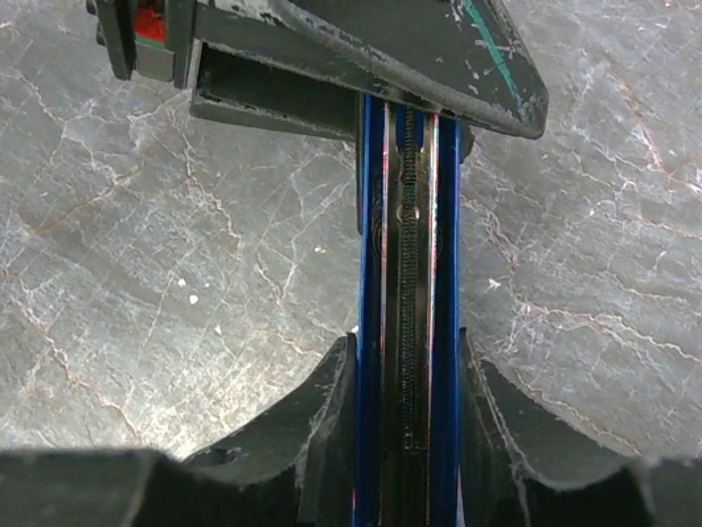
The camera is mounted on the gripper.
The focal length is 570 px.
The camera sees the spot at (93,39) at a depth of 9.1 inches.
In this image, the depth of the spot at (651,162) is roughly 7.7 inches.
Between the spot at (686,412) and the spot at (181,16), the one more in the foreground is the spot at (181,16).
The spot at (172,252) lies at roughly 8.0 inches from the camera.
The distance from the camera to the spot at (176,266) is 7.9 inches.
